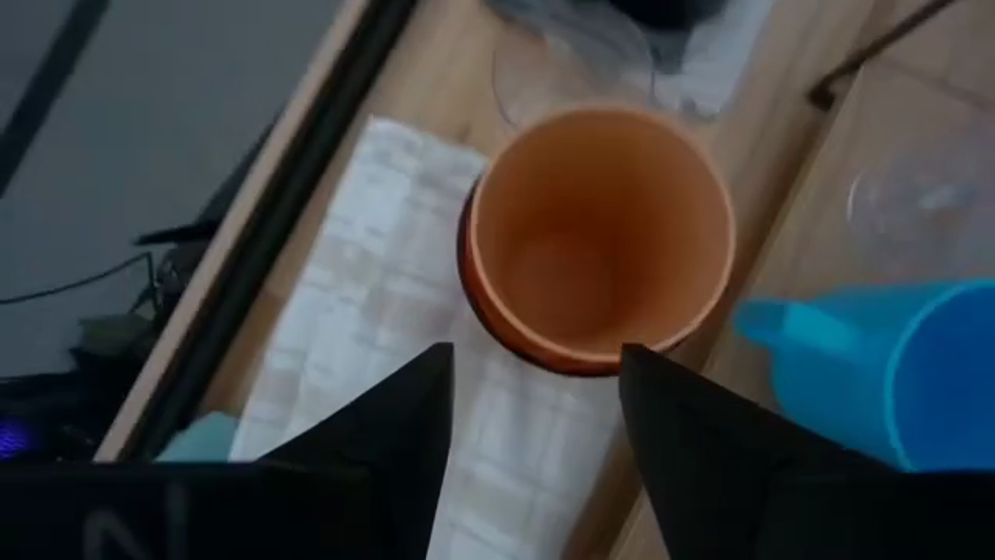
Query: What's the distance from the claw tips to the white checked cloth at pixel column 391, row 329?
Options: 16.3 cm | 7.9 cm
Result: 16.3 cm
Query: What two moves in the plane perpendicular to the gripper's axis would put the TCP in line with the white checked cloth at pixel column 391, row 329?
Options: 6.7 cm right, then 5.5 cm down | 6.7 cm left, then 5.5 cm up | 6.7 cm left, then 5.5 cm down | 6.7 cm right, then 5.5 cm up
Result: 6.7 cm left, then 5.5 cm down
